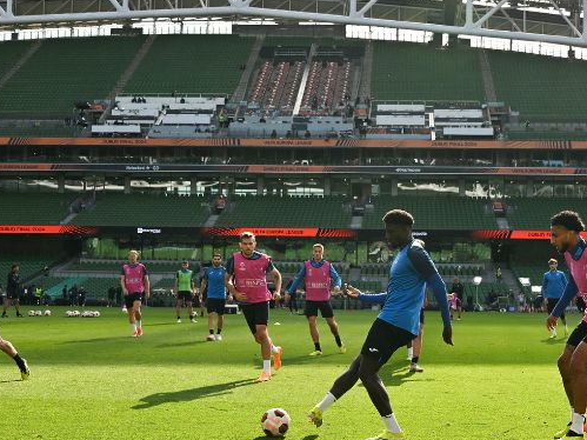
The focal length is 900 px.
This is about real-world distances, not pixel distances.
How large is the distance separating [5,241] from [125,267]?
42.4m

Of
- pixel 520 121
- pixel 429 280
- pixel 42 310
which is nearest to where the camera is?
pixel 429 280

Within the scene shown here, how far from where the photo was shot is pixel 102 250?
201 feet

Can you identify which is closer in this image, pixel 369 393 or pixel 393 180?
pixel 369 393

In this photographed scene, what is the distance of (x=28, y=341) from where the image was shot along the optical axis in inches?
828

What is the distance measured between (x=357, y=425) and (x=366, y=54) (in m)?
68.6

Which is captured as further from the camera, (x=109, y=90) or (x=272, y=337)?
(x=109, y=90)

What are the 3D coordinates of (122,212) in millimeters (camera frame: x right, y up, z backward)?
(-11644, 528, -61719)

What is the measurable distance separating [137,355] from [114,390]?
5519 millimetres

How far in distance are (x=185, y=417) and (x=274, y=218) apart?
50.2m

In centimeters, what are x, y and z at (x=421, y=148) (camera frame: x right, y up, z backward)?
(883, 490, -6149)

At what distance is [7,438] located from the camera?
860 cm

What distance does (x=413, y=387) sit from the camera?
12.9m

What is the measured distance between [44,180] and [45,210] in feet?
16.1

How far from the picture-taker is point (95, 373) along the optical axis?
1423cm

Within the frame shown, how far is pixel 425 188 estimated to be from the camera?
64.1m

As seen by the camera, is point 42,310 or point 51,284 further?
point 51,284

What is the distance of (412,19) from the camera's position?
226ft

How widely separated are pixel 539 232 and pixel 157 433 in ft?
163

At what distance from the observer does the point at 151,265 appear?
58.8 m

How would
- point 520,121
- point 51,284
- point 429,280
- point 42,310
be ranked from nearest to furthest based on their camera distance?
point 429,280
point 42,310
point 51,284
point 520,121

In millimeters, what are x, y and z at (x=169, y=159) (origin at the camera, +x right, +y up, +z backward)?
(-8844, 4346, -64566)

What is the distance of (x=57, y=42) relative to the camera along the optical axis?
7876 centimetres
